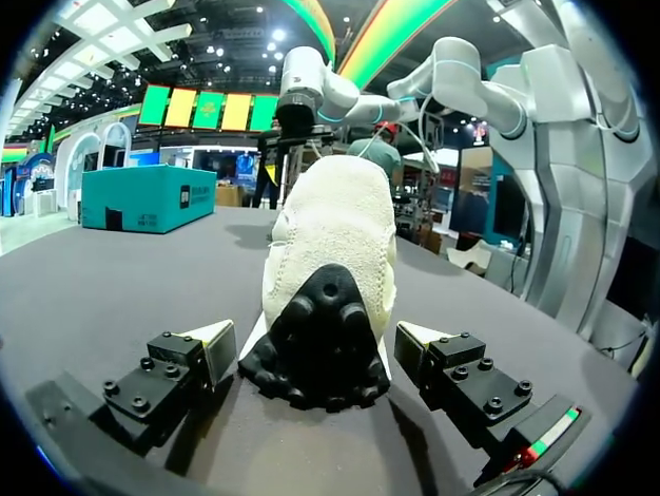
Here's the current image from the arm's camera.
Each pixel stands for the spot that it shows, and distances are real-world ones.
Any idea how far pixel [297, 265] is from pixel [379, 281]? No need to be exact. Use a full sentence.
A straight line from pixel [297, 265] to pixel [379, 281] would be 3 centimeters long.
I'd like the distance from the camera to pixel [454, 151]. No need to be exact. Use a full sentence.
The range from the camera to pixel [454, 151] is 424 centimeters.
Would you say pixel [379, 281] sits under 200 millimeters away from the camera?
Yes
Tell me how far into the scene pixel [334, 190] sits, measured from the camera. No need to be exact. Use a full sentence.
The camera sees pixel [334, 190] at a depth of 9 centimeters.
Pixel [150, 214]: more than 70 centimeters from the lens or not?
No
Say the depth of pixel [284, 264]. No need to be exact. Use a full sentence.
The estimated depth of pixel [284, 264] from the camera is 9 centimeters.
